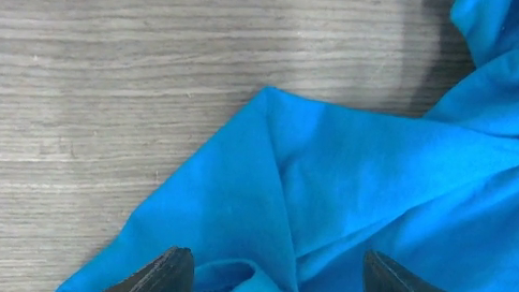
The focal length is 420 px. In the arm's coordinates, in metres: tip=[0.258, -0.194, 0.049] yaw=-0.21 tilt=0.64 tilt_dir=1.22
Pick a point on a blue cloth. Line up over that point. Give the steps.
Blue cloth: pixel (495, 193)
Where the gripper would land: (271, 240)
Offset right in the image ≈ 0.087 m
Offset up in the image ≈ 0.021 m
Image right, in the arm's axes = (cos(yaw), sin(yaw)) = (cos(-0.21), sin(-0.21)) = (0.978, -0.208)
Image up, in the arm's axes = (-sin(yaw), cos(yaw)) = (0.208, 0.978)
Move = offset right × image right + offset up × image up = 0.087 × (0.978, -0.208) + 0.021 × (0.208, 0.978) = (0.089, 0.002) m
New position = tip + move = (0.258, -0.194) + (0.089, 0.002) = (0.347, -0.192) m
Length of the move = √(0.089² + 0.002²) = 0.089 m
Lined up already (within 0.02 m)? 0.089 ≥ 0.02, so no
